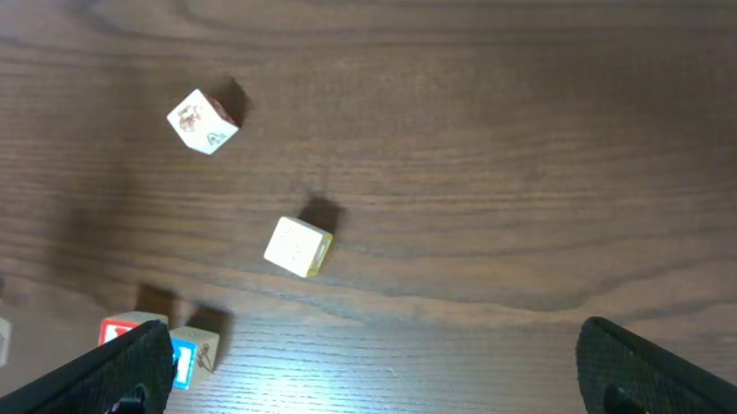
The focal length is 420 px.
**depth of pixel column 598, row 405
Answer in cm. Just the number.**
8.6

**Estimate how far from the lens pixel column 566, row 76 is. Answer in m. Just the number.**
0.273

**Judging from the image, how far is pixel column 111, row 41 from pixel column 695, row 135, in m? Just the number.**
0.431

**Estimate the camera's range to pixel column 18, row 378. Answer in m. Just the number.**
0.323

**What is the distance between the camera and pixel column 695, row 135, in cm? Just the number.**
25.7

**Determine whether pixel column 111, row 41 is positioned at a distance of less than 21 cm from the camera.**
Nope

